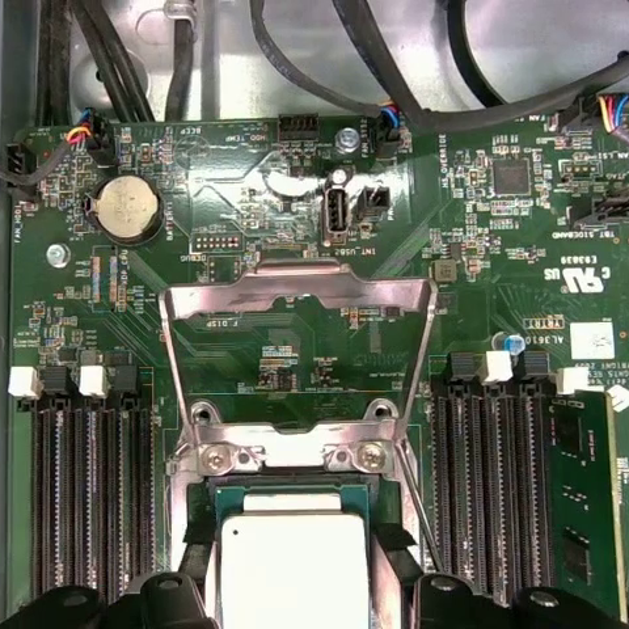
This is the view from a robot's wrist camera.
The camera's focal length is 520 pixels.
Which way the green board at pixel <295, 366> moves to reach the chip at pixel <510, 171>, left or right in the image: right.
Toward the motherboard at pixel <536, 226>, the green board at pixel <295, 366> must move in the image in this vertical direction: up.
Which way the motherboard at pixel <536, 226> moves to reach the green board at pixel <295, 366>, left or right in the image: left.
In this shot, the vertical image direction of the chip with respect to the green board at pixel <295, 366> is up.
